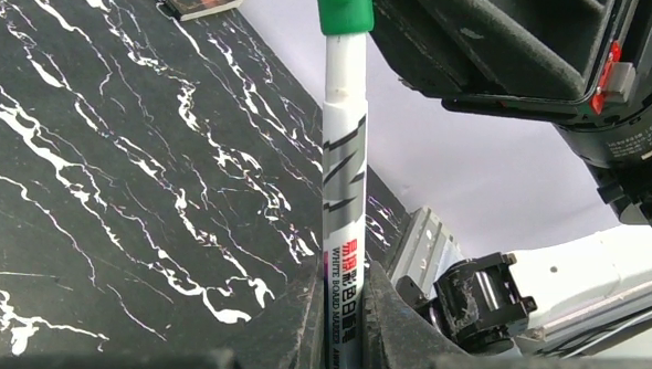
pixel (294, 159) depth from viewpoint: 56.8 centimetres
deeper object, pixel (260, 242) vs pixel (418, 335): pixel (260, 242)
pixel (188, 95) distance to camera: 49.3 centimetres
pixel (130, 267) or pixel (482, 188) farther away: pixel (482, 188)
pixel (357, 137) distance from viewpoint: 10.4 centimetres
